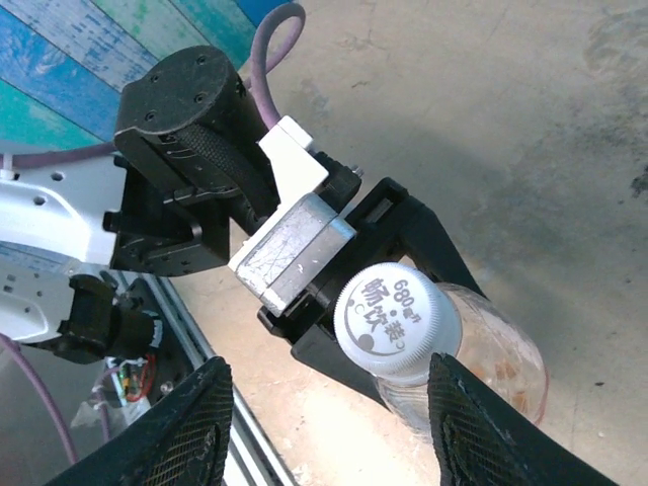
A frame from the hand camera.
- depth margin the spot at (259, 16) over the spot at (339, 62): 164 mm.
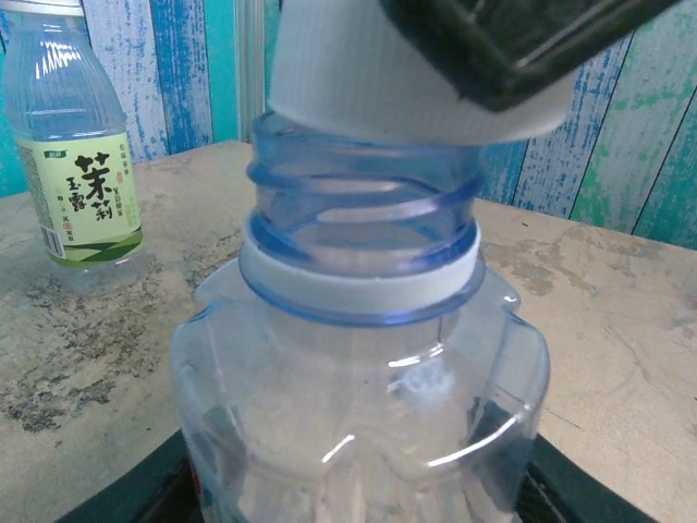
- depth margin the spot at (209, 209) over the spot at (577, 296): 96 mm.
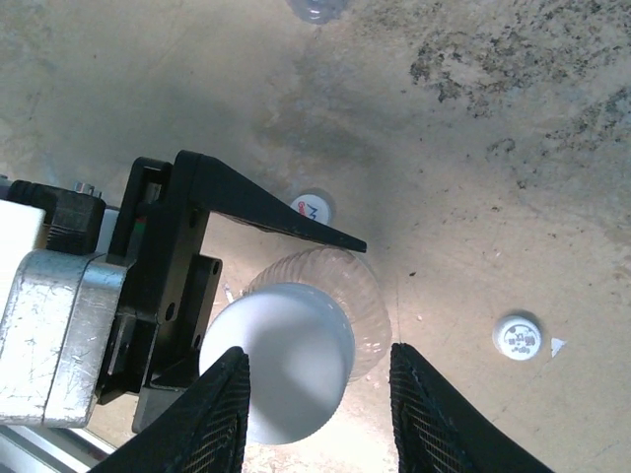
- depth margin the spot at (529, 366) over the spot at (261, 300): 175 mm.
